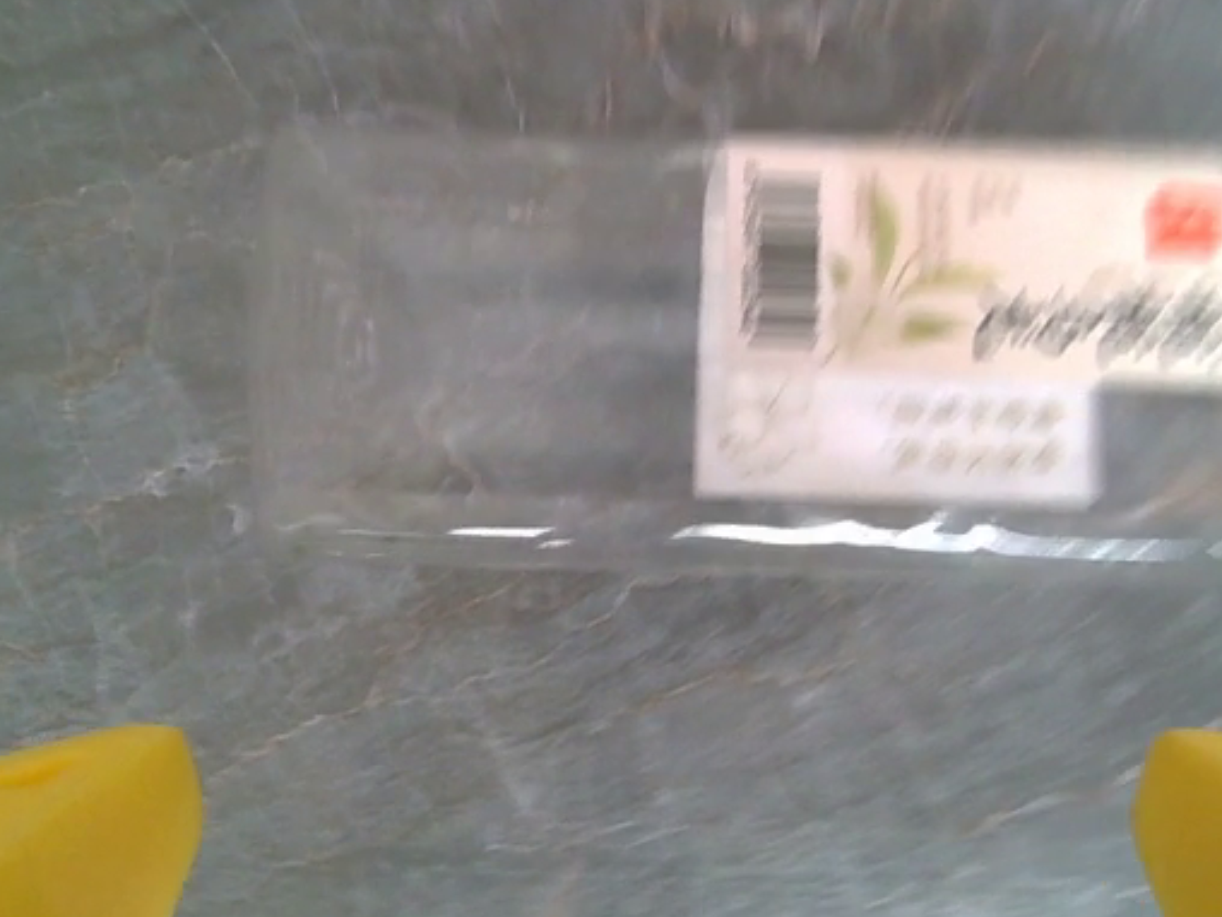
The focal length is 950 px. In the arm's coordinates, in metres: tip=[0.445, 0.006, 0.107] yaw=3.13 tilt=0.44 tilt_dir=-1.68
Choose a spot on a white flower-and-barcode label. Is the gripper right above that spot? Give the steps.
White flower-and-barcode label: pixel (922, 311)
Going straight down, the gripper lands at: (648, 585)
Gap right in the image ≈ 0.056 m
Gap up in the image ≈ 0.055 m
Image right, in the arm's axes = (cos(yaw), sin(yaw)) = (cos(3.13), sin(3.13)) = (-1.000, 0.012)
Image up, in the arm's axes = (-sin(yaw), cos(yaw)) = (-0.012, -1.000)
Move = gap right × image right + gap up × image up = 0.056 × (-1.000, 0.012) + 0.055 × (-0.012, -1.000) = (-0.057, -0.054) m
Target = tip + move = (0.445, 0.006) + (-0.057, -0.054) = (0.388, -0.048) m
Length of the move = √((-0.057)² + (-0.054)²) = 0.079 m
Lined up (within 0.02 m)? 0.079 ≥ 0.02, so no
